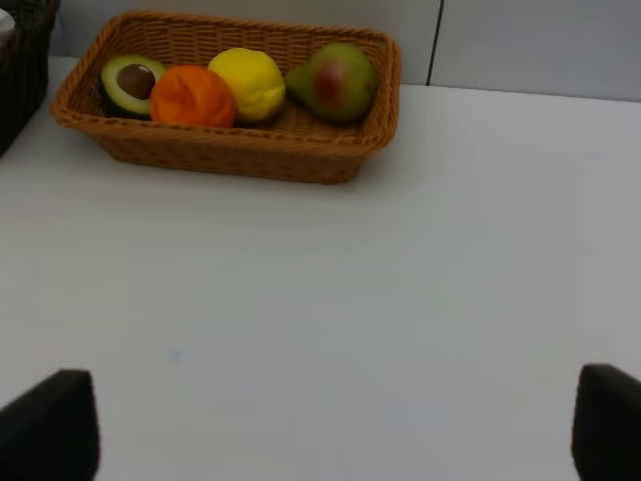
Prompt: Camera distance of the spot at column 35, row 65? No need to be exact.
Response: 57 cm

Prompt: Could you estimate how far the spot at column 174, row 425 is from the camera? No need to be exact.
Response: 37 cm

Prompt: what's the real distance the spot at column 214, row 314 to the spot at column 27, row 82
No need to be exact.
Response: 30 cm

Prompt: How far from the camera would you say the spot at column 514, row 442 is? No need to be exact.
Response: 37 cm

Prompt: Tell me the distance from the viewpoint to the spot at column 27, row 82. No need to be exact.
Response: 56 cm

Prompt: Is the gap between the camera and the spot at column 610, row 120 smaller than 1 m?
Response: yes

